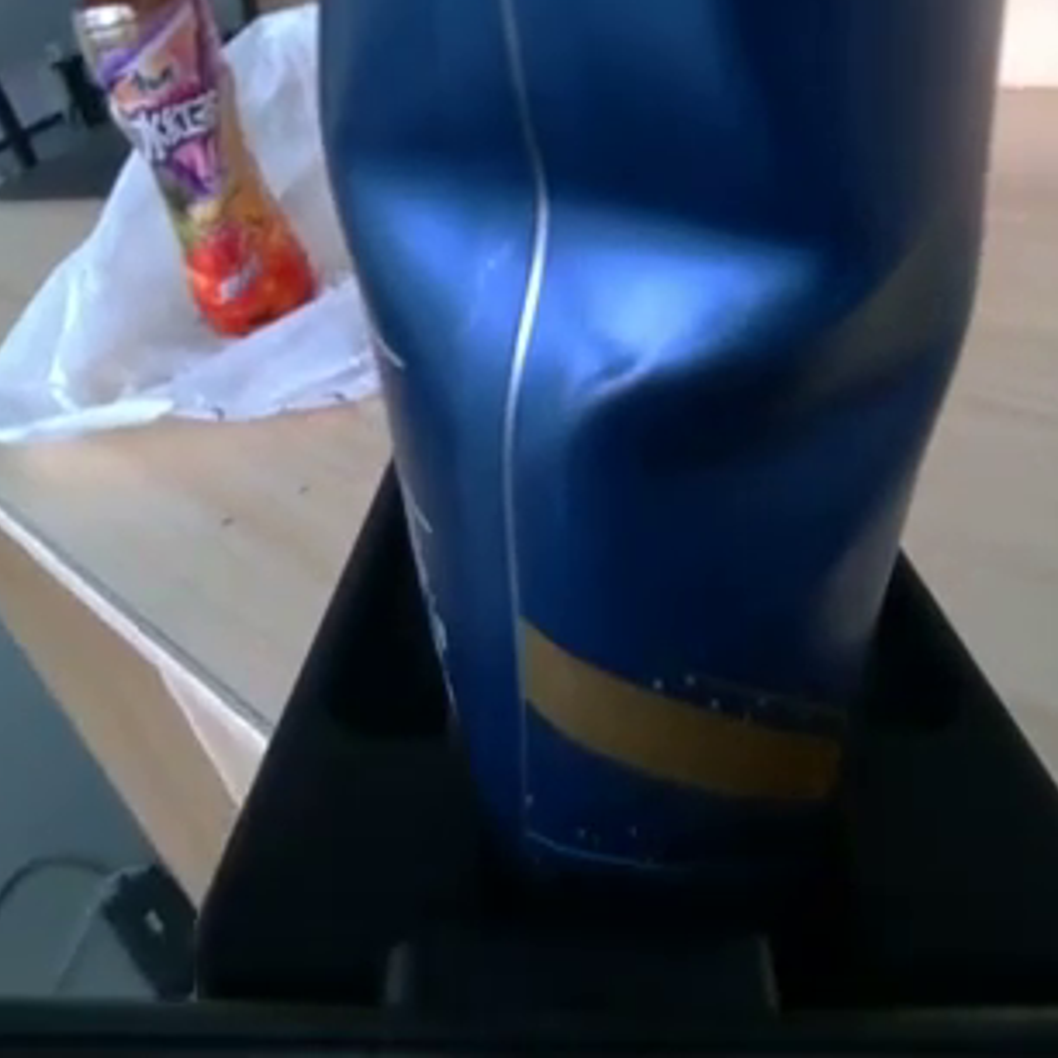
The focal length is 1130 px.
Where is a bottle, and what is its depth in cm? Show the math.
Pixel: (146, 22)
Edge pixels: (130, 135), (231, 89)
Apparent size = sqrt((231 - 130)^2 + (135 - 89)^2) = 111 px
Real size ≈ 5.5 cm
Depth = focal length * real size / apparent size = 1130 * 5.5 / 111 = 56.0 cm
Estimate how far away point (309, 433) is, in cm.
50.7
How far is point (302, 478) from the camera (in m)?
0.477
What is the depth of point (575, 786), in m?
0.067
